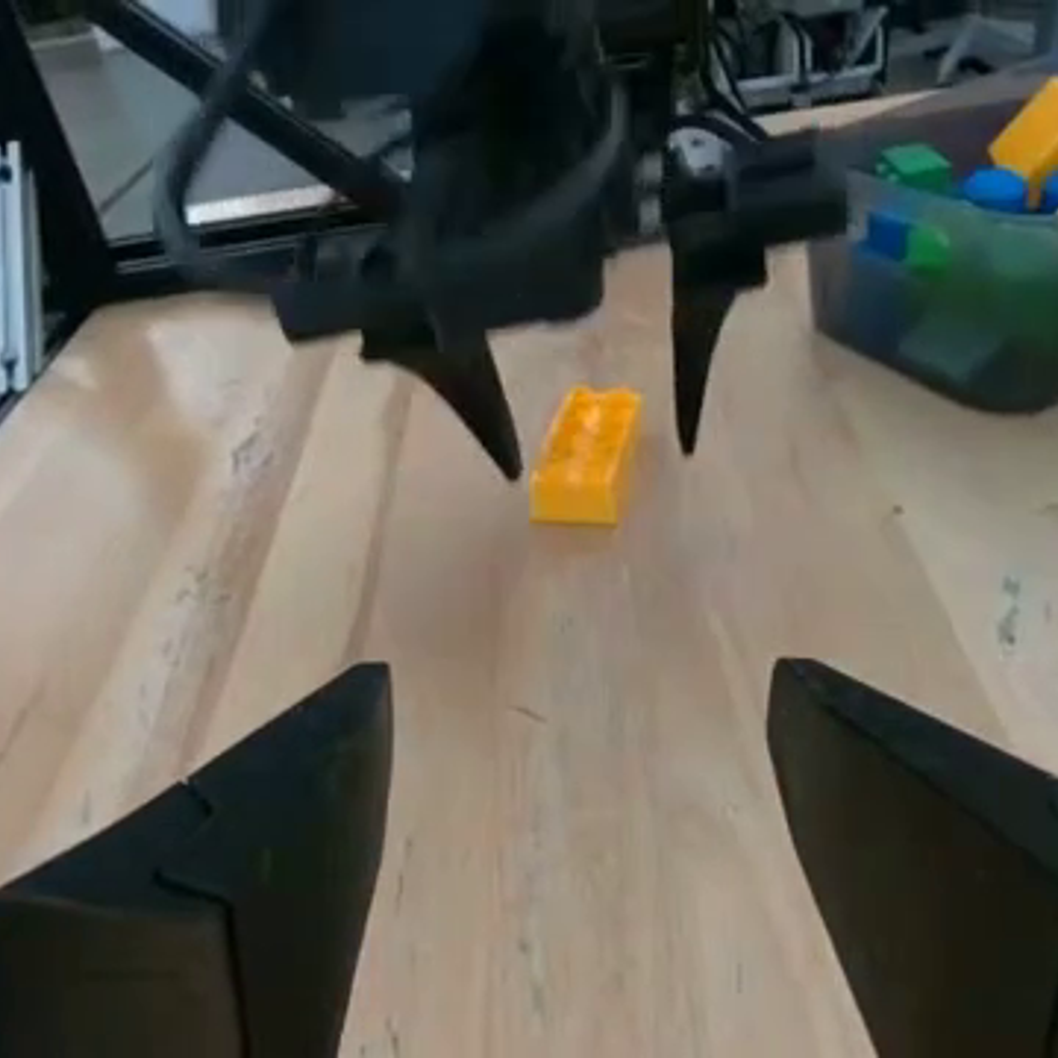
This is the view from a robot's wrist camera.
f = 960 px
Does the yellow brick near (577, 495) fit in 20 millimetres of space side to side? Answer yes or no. No.
